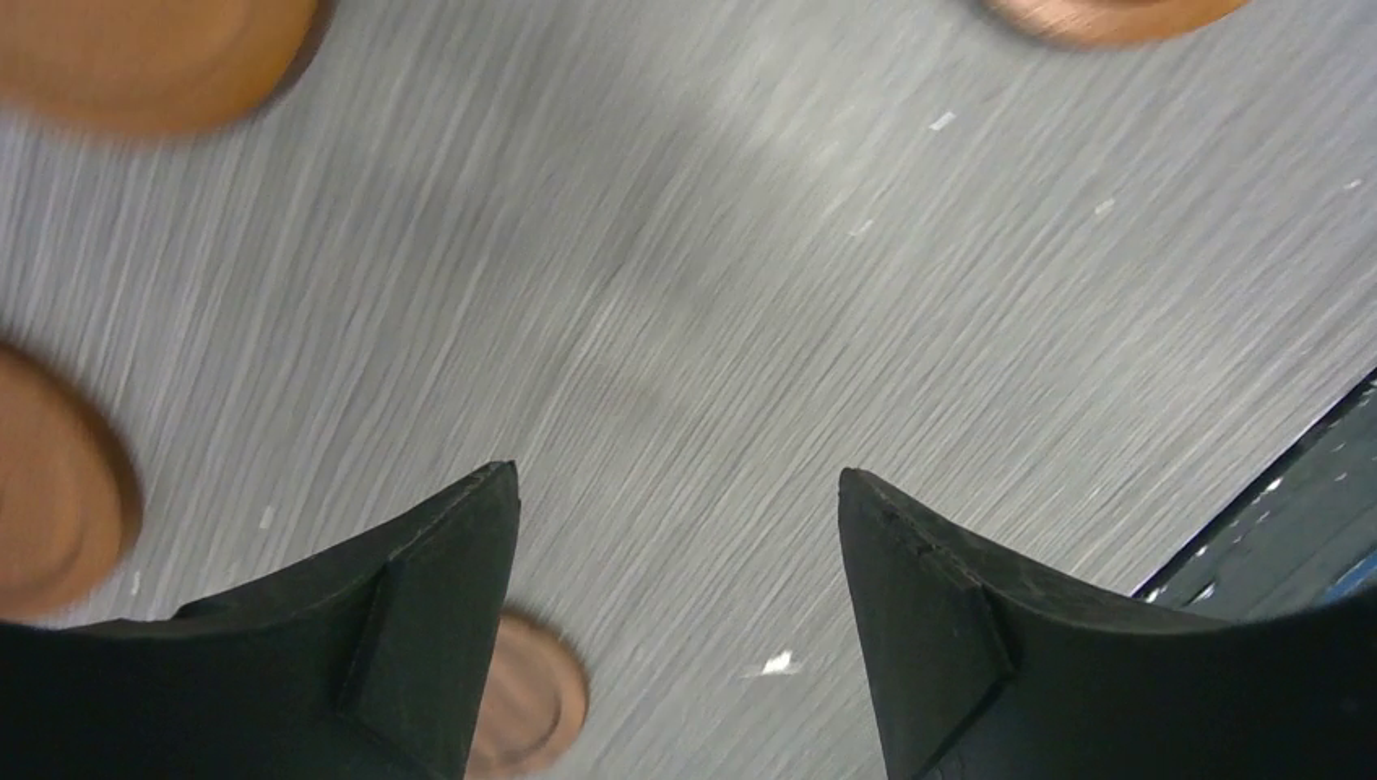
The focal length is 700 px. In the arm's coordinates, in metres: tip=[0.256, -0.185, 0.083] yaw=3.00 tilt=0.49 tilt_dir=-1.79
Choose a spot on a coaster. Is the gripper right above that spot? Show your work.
Coaster: pixel (69, 488)
Spot straight below the gripper: (670, 365)
Offset right in the picture ≈ -0.184 m
Offset up in the picture ≈ -0.033 m
Picture right, in the arm's axes = (cos(yaw), sin(yaw)) = (cos(3.00), sin(3.00)) = (-0.990, 0.141)
Picture up, in the arm's axes = (-sin(yaw), cos(yaw)) = (-0.141, -0.990)
Move = offset right · picture right + offset up · picture up = -0.184 · (-0.990, 0.141) + (-0.033) · (-0.141, -0.990) = (0.187, 0.007) m
Goal = tip + move = (0.256, -0.185) + (0.187, 0.007) = (0.443, -0.178) m
Distance to move = √(0.187² + 0.007²) = 0.187 m
Lined up (within 0.02 m)? 0.187 ≥ 0.02, so no
